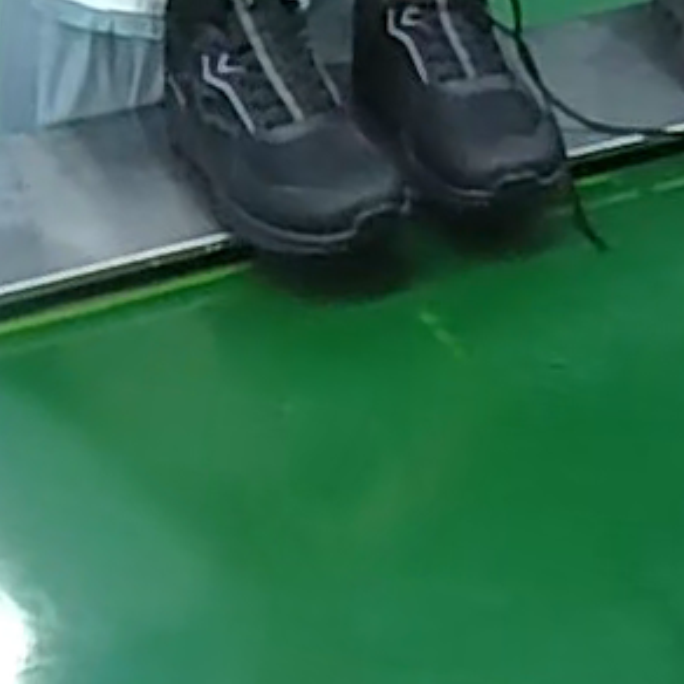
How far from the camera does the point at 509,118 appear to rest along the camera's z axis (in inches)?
41.40

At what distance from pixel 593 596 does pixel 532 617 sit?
3.4cm

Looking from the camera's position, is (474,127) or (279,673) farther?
(474,127)

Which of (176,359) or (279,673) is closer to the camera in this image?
(279,673)

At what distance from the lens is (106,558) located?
0.834 m

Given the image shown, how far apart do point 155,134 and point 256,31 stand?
0.692ft

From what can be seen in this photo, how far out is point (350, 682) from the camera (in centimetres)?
73.8

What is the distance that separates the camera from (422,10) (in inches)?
41.67

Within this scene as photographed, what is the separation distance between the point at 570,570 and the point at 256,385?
256 mm

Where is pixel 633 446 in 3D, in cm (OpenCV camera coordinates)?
(16.7, 5.9, 86.1)

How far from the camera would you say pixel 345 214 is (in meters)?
0.970

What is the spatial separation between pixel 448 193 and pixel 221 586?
36.4 cm

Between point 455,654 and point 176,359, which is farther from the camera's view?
point 176,359

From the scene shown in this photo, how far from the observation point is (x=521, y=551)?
0.805 metres

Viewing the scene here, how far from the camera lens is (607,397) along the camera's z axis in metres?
0.899

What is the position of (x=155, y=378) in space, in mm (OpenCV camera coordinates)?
(-122, 24, 968)

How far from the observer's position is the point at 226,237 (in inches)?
41.10

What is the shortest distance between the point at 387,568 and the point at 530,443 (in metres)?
0.123

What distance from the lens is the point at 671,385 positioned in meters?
0.907

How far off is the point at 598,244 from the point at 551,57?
27.1cm

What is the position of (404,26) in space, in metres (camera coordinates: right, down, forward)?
(0.045, -0.228, 1.057)
